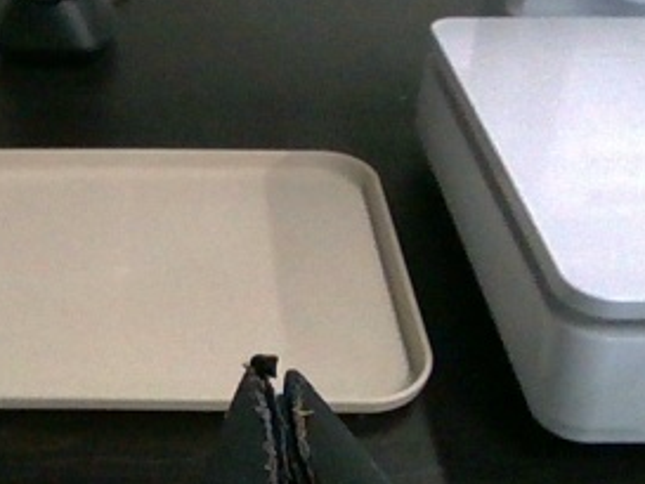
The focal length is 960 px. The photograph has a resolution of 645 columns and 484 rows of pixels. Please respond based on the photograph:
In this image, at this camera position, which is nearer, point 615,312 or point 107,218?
point 615,312

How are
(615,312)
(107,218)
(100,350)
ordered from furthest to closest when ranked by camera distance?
(107,218), (100,350), (615,312)

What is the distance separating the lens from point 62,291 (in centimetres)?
49.8

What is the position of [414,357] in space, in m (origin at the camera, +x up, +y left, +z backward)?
(-0.054, -0.042, -0.466)

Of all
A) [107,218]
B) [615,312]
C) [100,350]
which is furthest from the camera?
[107,218]

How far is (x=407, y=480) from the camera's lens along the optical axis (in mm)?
414

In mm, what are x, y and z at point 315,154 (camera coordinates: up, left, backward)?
(56, 5, -607)

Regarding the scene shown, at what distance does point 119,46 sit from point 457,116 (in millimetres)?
333

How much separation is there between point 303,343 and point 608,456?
14.3 cm

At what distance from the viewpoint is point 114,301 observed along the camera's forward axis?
0.494 meters

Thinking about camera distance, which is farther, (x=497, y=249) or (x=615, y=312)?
(x=497, y=249)

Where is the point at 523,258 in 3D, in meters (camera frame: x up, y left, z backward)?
(-0.006, -0.086, -0.432)

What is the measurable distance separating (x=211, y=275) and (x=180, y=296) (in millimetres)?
25

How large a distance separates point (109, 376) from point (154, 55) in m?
0.363

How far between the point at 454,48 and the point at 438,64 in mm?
16

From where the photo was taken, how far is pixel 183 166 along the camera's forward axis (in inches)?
23.67

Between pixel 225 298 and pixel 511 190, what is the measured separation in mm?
155

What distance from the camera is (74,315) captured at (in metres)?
0.483

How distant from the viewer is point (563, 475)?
424 mm

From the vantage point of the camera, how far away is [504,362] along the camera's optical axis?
477 millimetres

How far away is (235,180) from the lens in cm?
59.4

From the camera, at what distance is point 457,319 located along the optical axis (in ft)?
1.640
